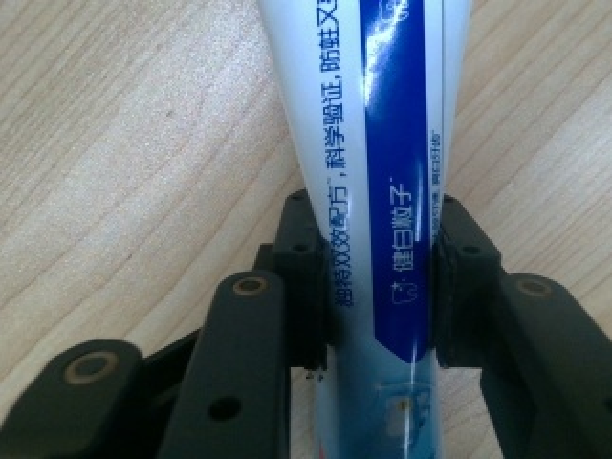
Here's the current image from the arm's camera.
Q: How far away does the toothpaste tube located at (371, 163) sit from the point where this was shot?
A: Its depth is about 7.6 cm.
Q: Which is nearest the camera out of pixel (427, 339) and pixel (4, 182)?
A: Pixel (427, 339), I think.
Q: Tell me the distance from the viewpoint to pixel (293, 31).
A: It's about 7.2 cm away.
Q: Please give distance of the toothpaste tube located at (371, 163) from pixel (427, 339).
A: 3.8 cm or so.
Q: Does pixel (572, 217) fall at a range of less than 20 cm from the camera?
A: yep
